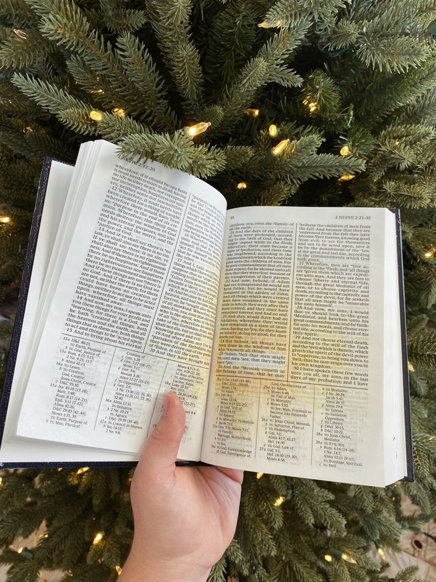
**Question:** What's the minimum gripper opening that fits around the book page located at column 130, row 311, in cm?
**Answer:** 9.8 cm

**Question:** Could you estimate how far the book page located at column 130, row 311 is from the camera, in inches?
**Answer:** 10.9 in

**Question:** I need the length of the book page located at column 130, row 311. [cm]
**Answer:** 17.5 cm

